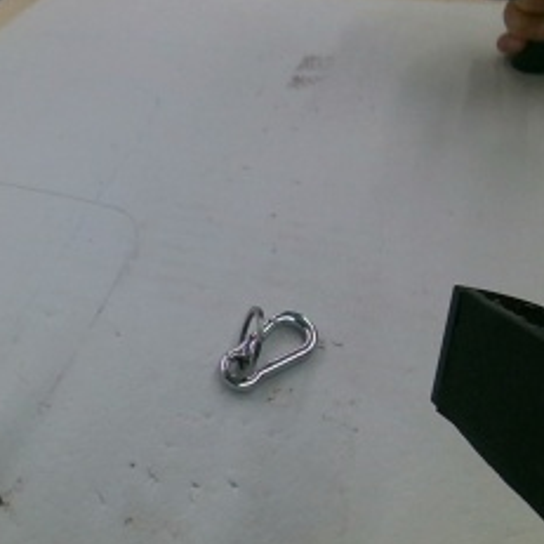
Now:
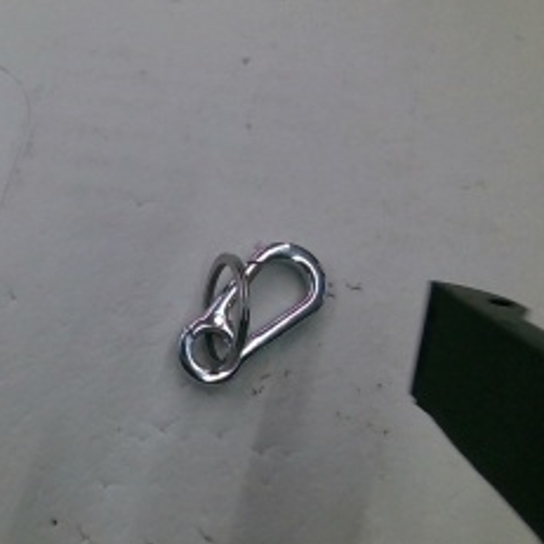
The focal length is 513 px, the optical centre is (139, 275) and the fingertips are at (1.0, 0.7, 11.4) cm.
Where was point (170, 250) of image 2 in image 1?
[219, 314]
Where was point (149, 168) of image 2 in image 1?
[209, 269]
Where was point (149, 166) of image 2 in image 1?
[210, 268]
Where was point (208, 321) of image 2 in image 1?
[240, 351]
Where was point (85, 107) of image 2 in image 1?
[172, 234]
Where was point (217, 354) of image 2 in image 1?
[246, 371]
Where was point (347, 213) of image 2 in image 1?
[335, 301]
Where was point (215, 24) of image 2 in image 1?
[256, 195]
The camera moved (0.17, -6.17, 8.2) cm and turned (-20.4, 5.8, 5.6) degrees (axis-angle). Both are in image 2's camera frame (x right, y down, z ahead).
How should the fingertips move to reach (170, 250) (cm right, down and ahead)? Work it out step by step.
Same point in image 1: (219, 314)
Lens distortion: small
Without the rotation = (219, 314) rotated by (20.4, -5.8, -5.6) degrees = (162, 122)
Disparity in y = 122 - 250 = -128 px
Pixels from centre = 122 - 275 = -153 px
Depth = (focal length · move down - pixels from centre · move ahead) / disparity = (513 · (-6.17) - (-153) · 8.2) / (-128) = (-3165.21 - (-1254.6)) / (-128) = -1910.61 / (-128) = 14.9 cm
Right of the camera = (x - centre x) · depth / focal length = (170 - 139) · 14.9 / 513 = 0.9 cm
Down from the camera = (y - centre y) · depth / focal length = (250 - 275) · 14.9 / 513 = -0.7 cm
From the fingertips = (right, down, depth) - fingertips = (0.9, -0.7, 14.9) - (1.0, 0.7, 11.4) = (-0.1, -1.4, 3.5) cm
Would closing now pinch that exact spot? no
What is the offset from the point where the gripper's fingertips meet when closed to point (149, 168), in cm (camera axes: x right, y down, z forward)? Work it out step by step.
Same point in image 1: (209, 269)
Lens distortion: small
Without the rotation = (209, 269) rotated by (20.4, -5.8, -5.6) degrees = (149, 74)
Disparity in y = 74 - 168 = -94 px
Pixels from centre = 74 - 275 = -201 px
Depth = (focal length · move down - pixels from centre · move ahead) / disparity = (513 · (-6.17) - (-201) · 8.2) / (-94) = (-3165.21 - (-1648.2)) / (-94) = -1517.01 / (-94) = 16.1 cm
Right of the camera = (x - centre x) · depth / focal length = (149 - 139) · 16.1 / 513 = 0.3 cm
Down from the camera = (y - centre y) · depth / focal length = (168 - 275) · 16.1 / 513 = -3.4 cm
From the fingertips = (right, down, depth) - fingertips = (0.3, -3.4, 16.1) - (1.0, 0.7, 11.4) = (-0.7, -4.1, 4.7) cm
Would closing now pinch that exact spot? no
